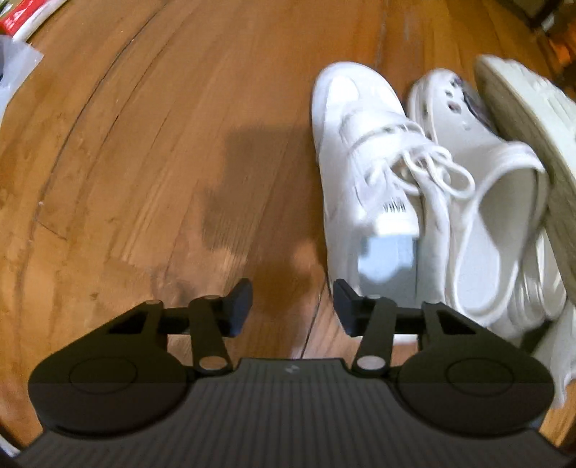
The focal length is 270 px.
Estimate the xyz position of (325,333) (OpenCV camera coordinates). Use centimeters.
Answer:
(2.4, 7.2, 17.2)

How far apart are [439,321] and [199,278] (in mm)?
147

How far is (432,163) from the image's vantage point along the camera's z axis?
145 mm

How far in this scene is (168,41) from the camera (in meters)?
0.219

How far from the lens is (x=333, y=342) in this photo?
172 mm

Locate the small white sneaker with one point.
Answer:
(360,162)

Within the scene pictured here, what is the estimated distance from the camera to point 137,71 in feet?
0.677

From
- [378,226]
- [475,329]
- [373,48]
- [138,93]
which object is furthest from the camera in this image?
[373,48]

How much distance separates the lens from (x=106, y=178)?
0.586 feet

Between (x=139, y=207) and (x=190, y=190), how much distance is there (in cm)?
4.2

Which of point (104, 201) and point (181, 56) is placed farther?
point (181, 56)

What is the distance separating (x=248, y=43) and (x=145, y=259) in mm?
225

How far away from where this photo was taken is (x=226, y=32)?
0.227 metres

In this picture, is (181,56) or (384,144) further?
(181,56)

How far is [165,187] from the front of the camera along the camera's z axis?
0.183 m

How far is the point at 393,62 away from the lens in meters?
0.242

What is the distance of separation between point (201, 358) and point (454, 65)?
15.98 inches

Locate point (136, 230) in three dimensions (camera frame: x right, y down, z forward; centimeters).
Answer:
(-11.2, 0.2, 17.3)
